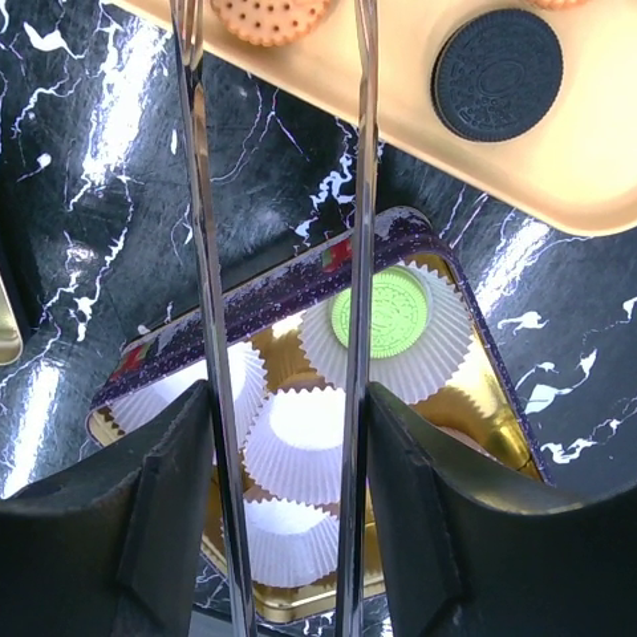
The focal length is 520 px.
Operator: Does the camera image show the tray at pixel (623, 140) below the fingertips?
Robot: no
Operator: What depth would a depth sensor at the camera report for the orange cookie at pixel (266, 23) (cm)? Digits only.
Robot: 18.7
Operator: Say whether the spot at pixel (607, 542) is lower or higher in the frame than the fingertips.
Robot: lower
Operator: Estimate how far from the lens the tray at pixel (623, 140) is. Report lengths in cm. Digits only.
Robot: 20.9
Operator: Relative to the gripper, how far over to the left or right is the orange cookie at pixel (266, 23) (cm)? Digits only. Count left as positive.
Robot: +0.8
